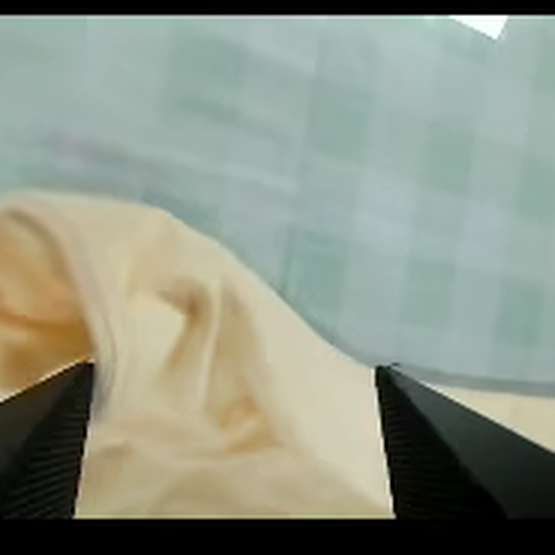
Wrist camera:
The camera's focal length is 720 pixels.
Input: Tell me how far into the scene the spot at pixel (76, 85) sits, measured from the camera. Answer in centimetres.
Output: 30.1 cm
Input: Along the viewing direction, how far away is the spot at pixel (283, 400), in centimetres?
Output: 36.2 cm
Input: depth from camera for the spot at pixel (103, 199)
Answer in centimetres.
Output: 30.9 cm
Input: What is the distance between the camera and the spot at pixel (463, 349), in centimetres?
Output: 43.0 cm
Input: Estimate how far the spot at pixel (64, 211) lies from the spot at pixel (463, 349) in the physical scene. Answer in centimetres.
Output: 24.8 cm
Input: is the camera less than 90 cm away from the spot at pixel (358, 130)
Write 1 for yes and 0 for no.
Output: 1
